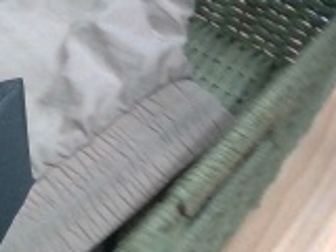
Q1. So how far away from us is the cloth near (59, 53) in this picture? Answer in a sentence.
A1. The cloth near (59, 53) is at a depth of 318mm.

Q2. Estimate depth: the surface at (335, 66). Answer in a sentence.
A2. The estimated depth of the surface at (335, 66) from the camera is 285mm.

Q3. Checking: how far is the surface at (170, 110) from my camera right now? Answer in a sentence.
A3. Seen from the camera, the surface at (170, 110) lies at a depth of 282mm.

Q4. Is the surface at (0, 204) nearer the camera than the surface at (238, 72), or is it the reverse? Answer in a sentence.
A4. Of the surface at (0, 204) and the surface at (238, 72), the one in front from the camera's view is the surface at (0, 204).

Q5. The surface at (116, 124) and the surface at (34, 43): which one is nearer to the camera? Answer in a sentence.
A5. Between the surface at (116, 124) and the surface at (34, 43), the one closer to the camera is the surface at (116, 124).

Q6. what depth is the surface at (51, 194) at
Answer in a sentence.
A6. Along the camera's viewing axis, the surface at (51, 194) is 234mm out.

